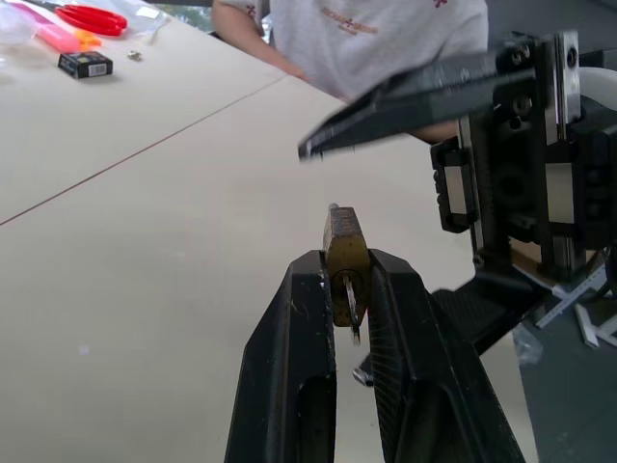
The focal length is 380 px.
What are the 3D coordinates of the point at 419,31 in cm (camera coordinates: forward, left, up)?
(67.4, -20.0, 36.5)

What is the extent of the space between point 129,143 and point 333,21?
1.727 ft

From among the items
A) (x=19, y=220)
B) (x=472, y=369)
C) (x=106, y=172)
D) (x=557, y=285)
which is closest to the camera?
(x=472, y=369)

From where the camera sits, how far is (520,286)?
0.446 ft

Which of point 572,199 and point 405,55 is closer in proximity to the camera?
point 572,199

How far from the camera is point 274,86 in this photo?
0.546m

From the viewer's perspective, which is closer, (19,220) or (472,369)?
(472,369)

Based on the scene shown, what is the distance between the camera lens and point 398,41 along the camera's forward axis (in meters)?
0.688

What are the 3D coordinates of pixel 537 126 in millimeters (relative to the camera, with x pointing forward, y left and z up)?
(114, -69, 33)

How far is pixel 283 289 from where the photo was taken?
0.253 ft

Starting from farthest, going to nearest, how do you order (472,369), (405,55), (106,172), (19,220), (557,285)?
(405,55)
(106,172)
(19,220)
(557,285)
(472,369)

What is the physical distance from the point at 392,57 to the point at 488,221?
25.87 inches

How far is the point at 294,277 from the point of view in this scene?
7.8 centimetres

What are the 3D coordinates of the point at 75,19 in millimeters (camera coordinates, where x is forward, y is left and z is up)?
(424, 264, 244)

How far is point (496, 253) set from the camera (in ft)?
0.457

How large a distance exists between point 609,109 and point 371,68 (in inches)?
26.12

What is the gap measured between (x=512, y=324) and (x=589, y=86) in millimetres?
87

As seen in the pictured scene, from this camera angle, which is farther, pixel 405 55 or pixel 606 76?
pixel 405 55

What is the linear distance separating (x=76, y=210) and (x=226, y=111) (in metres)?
0.223

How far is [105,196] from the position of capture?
264 mm

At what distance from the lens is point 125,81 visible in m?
0.392

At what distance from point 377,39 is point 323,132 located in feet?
2.283

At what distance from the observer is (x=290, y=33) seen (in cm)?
72.1
